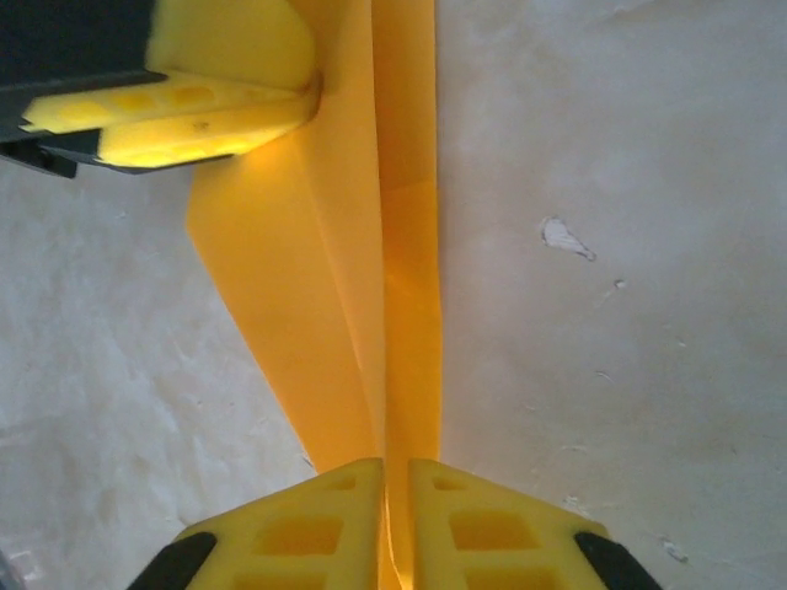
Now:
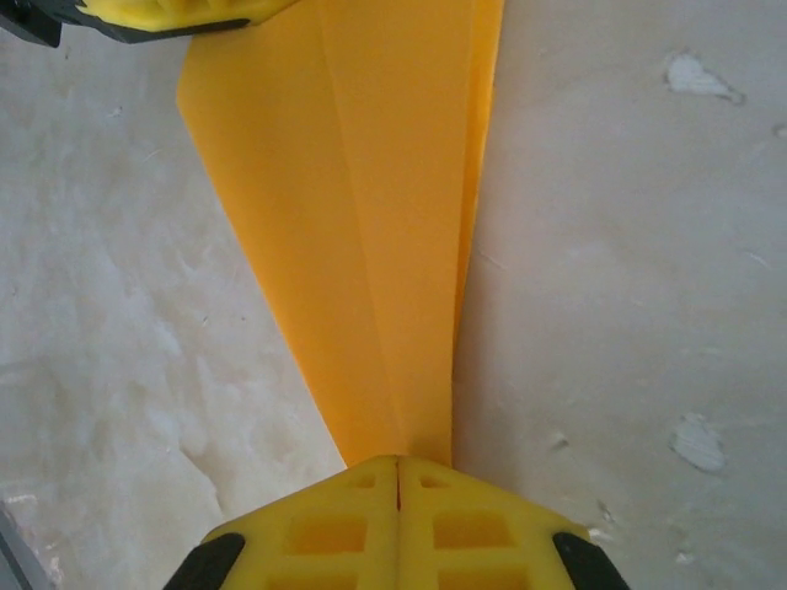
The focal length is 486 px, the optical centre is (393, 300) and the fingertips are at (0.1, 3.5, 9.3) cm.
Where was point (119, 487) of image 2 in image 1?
[123, 550]
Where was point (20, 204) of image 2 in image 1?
[35, 288]
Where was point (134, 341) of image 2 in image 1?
[137, 418]
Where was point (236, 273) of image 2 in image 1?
[226, 364]
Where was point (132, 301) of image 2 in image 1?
[135, 383]
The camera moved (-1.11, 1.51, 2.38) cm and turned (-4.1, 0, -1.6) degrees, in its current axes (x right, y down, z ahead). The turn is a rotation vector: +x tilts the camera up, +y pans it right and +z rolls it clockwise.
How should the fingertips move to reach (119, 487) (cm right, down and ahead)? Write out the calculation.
Match in image 1: (123, 550)
Lens distortion: small, but there's too little parallax to triangulate reliably
Depth ~ 15.8 cm
Right of the camera ~ -9.0 cm
Down from the camera ~ 6.2 cm
From the fingertips = (right, down, depth) - fingertips = (-9.0, 6.2, 15.8) - (0.1, 3.5, 9.3) = (-9.1, 2.7, 6.5) cm
Between the fingers? no
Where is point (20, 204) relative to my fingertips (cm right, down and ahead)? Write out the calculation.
Match in image 1: (35, 288)
Lens distortion: small
Corrected for the turn = (35, 288) rotated by (4.1, 0, 1.6) degrees = (34, 243)
Parallax in y = 243 - 204 = 39 px
Pixels from centre = 243 - 300 = -57 px
Depth = (focal length * move down - pixels from centre * move ahead) / parallax = (486 * 1.51 - (-57) * 2.38) / 39 = (733.86 - (-135.66)) / 39 = 869.52 / 39 = 22.3 cm
Right of the camera ~ -17.4 cm
Down from the camera ~ -4.5 cm
From the fingertips = (right, down, depth) - fingertips = (-17.4, -4.5, 22.3) - (0.1, 3.5, 9.3) = (-17.5, -8.0, 13.0) cm
Between the fingers? no
